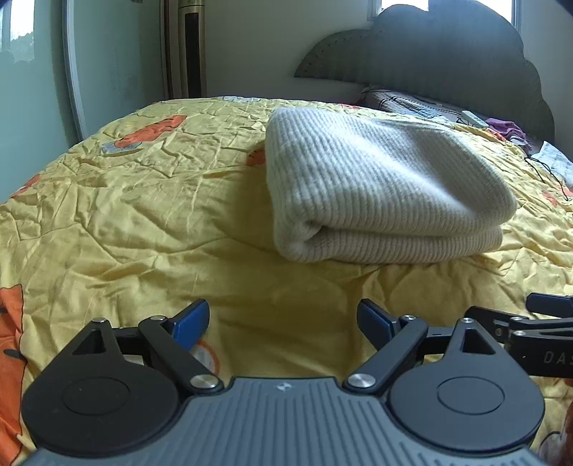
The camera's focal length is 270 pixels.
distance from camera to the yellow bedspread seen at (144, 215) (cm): 23
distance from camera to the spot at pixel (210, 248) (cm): 20
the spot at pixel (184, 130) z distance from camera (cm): 43
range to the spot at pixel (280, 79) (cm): 127
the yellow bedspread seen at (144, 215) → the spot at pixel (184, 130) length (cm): 27
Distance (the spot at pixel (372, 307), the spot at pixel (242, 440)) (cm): 10
